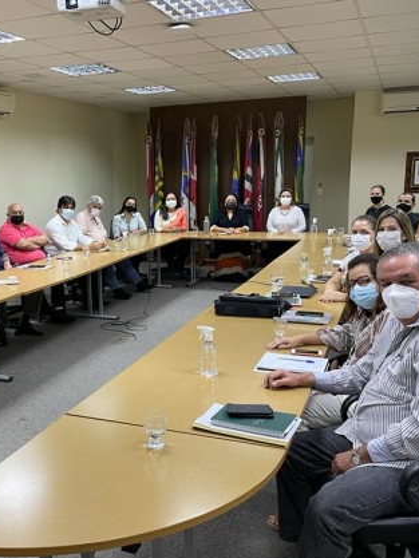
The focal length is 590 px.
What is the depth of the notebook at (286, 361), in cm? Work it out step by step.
Edge pixels: (258, 361), (328, 363)
Real span ≈ 29.2 cm
Span in pixels = sqrt((328 - 258)^2 + (363 - 361)^2) = 70 px
Distance = focal length * real span / span in pixels = 590 * 29.2 / 70 = 246.1 cm
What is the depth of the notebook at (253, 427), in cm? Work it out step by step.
Edge pixels: (199, 416), (297, 431)
Real span ≈ 30.7 cm
Span in pixels = sqrt((297 - 199)^2 + (431 - 416)^2) = 99 px
Distance = focal length * real span / span in pixels = 590 * 30.7 / 99 = 183.0 cm
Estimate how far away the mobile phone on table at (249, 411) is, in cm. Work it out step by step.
Edge pixels: (225, 410), (273, 411)
Real span ≈ 15.6 cm
Span in pixels = sqrt((273 - 225)^2 + (411 - 410)^2) = 48 px
Distance = focal length * real span / span in pixels = 590 * 15.6 / 48 = 191.8 cm
